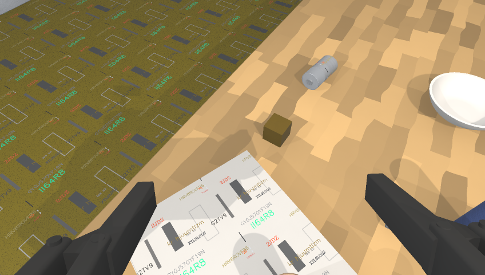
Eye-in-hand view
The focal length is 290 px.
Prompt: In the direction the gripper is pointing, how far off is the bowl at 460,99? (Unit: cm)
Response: Around 23.9cm forward.

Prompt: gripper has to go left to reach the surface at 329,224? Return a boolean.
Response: false

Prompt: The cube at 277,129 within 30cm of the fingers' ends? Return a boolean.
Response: true

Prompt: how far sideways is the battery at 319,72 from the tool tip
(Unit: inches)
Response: My estimate is 3.8in right.

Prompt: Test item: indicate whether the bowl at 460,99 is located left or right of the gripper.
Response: Right, judging by the image.

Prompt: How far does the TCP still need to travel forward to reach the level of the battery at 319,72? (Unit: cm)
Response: About 25.6cm along the axis.

